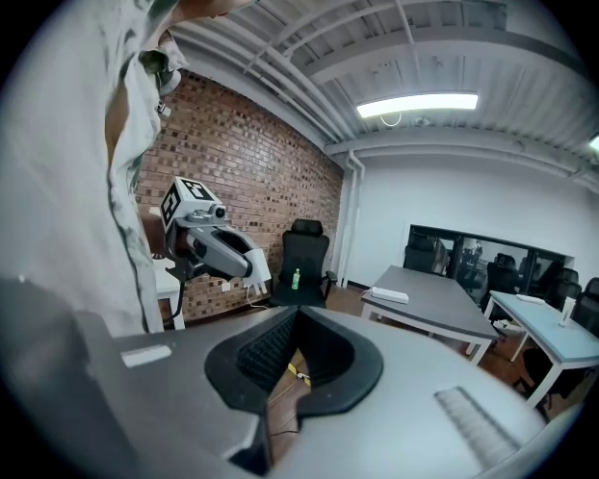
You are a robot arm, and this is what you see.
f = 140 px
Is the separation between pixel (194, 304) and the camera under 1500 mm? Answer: Yep
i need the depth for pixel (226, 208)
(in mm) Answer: 1145 mm
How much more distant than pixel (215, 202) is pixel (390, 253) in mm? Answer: 1813 mm
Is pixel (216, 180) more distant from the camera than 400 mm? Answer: Yep
